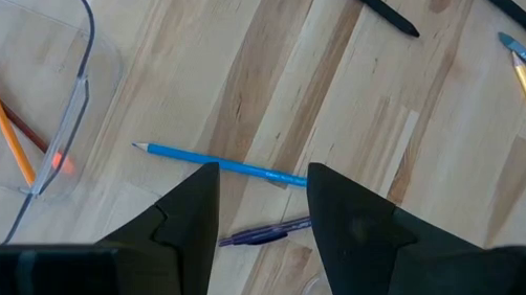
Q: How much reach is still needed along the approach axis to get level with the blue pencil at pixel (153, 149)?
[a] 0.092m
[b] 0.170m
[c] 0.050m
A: [b] 0.170m
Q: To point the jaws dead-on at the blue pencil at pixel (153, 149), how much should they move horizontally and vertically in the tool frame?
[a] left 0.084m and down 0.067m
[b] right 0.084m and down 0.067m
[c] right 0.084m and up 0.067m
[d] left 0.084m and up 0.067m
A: [a] left 0.084m and down 0.067m
